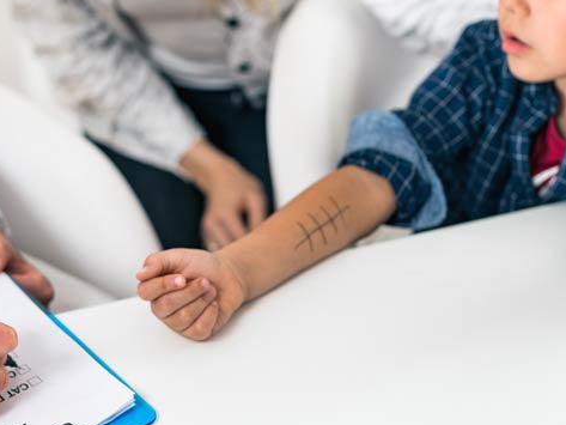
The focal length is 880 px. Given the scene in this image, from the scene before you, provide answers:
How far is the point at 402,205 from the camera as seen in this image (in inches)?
34.8

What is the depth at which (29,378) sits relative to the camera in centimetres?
61

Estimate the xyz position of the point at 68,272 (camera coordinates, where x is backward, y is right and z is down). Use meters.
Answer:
(-0.96, -0.24, 0.07)

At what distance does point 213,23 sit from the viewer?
1.22 meters

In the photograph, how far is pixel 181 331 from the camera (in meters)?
0.66

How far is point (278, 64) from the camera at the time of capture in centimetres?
108

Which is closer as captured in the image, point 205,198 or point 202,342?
point 202,342

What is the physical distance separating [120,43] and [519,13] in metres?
0.65

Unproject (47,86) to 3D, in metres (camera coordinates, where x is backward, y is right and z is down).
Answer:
(-1.42, -0.39, -0.21)

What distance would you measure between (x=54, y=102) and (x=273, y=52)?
39 cm

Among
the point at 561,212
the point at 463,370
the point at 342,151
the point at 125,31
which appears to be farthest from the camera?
the point at 125,31

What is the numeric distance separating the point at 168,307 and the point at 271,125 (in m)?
0.44

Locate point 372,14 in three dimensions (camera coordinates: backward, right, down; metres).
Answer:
(-1.11, 0.11, -0.25)

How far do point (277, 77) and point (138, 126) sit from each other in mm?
312

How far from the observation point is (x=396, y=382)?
2.07ft

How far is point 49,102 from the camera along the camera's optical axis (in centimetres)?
142

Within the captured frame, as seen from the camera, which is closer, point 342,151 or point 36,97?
point 342,151

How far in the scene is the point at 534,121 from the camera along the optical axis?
2.98 ft

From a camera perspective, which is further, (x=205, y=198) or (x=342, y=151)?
(x=205, y=198)

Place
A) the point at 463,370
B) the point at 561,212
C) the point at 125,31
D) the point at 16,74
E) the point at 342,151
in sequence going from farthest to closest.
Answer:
the point at 16,74, the point at 125,31, the point at 342,151, the point at 561,212, the point at 463,370

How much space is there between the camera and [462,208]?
99 centimetres

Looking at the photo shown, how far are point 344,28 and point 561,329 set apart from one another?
0.51 m

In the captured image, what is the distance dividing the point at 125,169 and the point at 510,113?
2.04 feet
